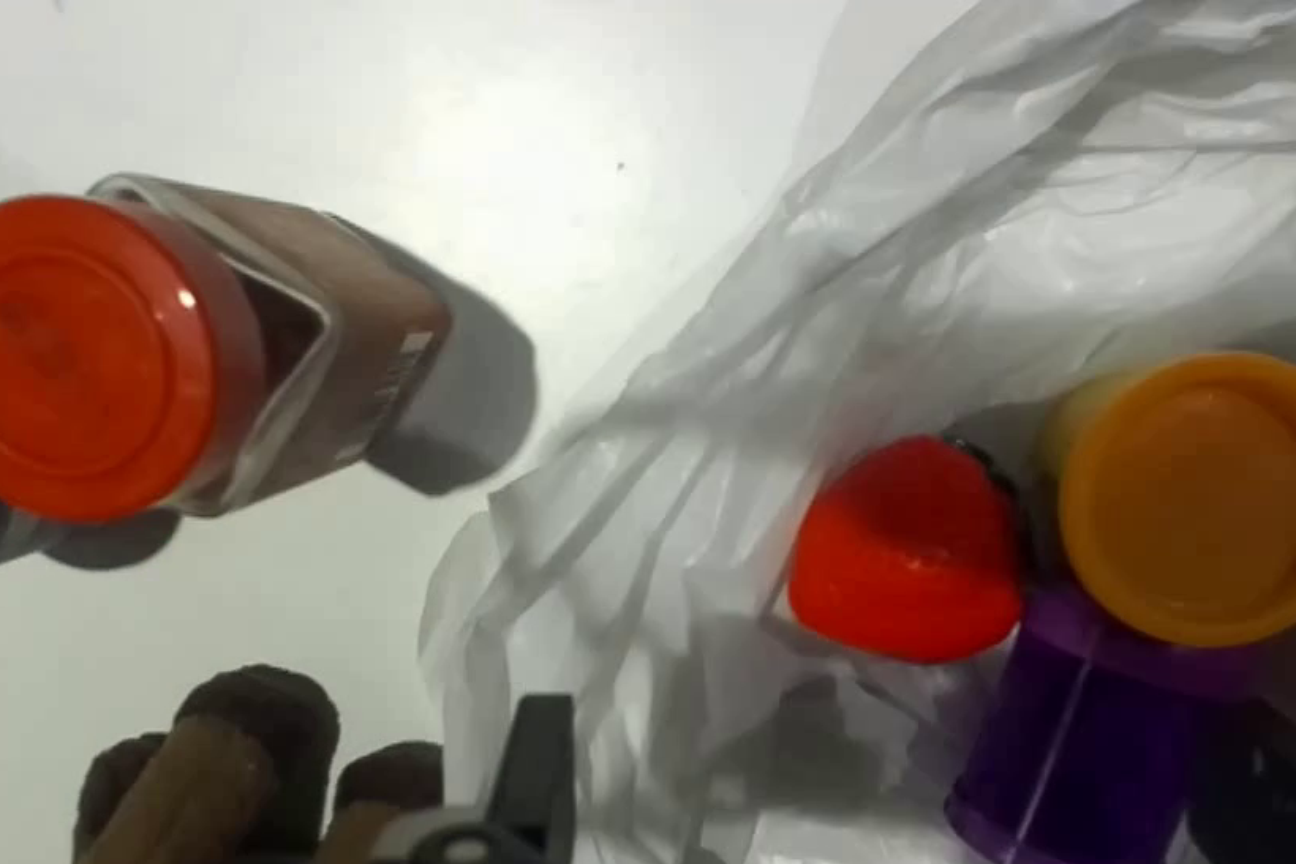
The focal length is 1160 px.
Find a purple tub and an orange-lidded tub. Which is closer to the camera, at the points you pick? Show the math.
Purple tub: pixel (1085, 758), depth ≈ 22.8 cm
Orange-lidded tub: pixel (1211, 498), depth ≈ 20.3 cm
Comparison: 20.3 < 22.8
Answer: orange-lidded tub
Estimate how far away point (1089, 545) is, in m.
0.202
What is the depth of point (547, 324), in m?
0.255
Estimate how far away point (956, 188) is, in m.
0.193
